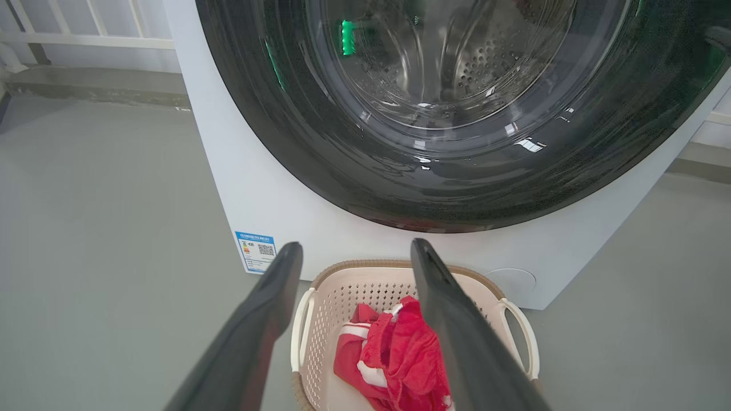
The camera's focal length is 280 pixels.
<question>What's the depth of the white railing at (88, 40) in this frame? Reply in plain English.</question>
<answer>The white railing at (88, 40) sits about 102.2 centimetres away.</answer>
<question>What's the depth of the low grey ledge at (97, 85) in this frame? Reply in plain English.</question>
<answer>The low grey ledge at (97, 85) sits about 98.7 centimetres away.</answer>
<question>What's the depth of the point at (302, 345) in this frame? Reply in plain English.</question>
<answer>The point at (302, 345) sits about 34.6 centimetres away.</answer>
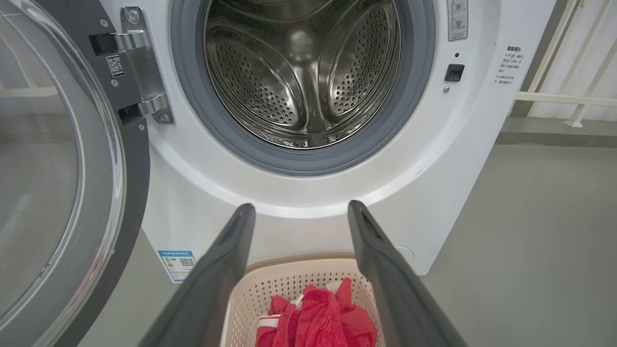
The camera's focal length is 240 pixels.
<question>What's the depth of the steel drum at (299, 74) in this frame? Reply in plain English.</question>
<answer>The steel drum at (299, 74) sits about 59.3 centimetres away.</answer>
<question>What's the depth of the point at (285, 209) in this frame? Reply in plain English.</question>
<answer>The point at (285, 209) sits about 42.1 centimetres away.</answer>
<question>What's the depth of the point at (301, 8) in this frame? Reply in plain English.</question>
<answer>The point at (301, 8) sits about 48.3 centimetres away.</answer>
